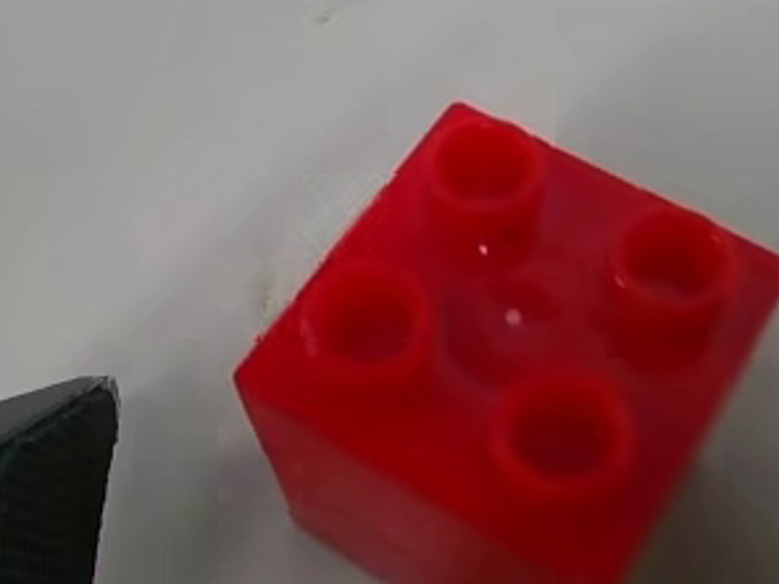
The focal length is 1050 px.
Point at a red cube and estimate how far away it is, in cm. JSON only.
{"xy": [511, 380], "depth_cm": 7.8}
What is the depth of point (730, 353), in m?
0.078
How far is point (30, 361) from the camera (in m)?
0.113
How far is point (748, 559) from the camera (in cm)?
9.8
